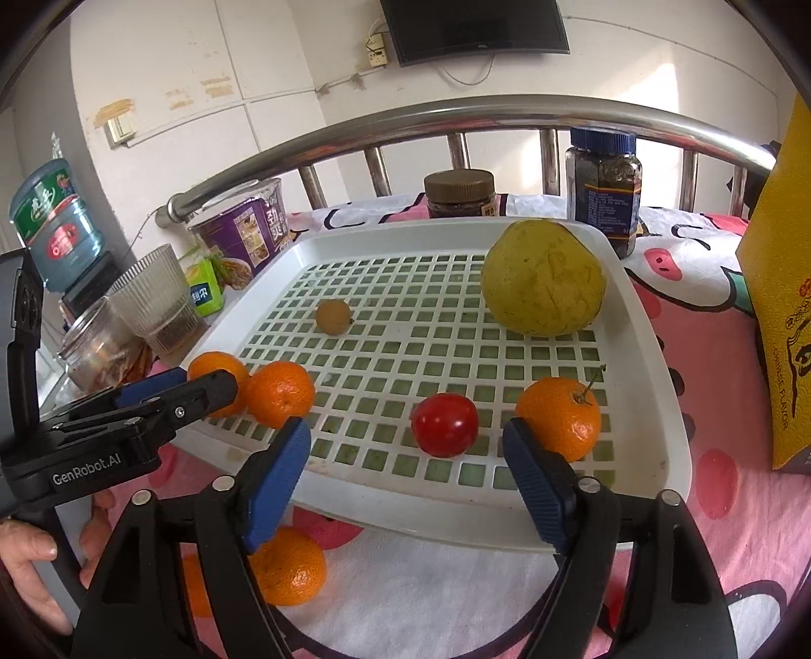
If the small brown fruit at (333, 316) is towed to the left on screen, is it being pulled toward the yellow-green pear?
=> no
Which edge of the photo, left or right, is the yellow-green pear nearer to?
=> right
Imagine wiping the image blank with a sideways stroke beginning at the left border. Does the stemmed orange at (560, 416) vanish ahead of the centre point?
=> no
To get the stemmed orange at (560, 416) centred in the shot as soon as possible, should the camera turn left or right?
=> right
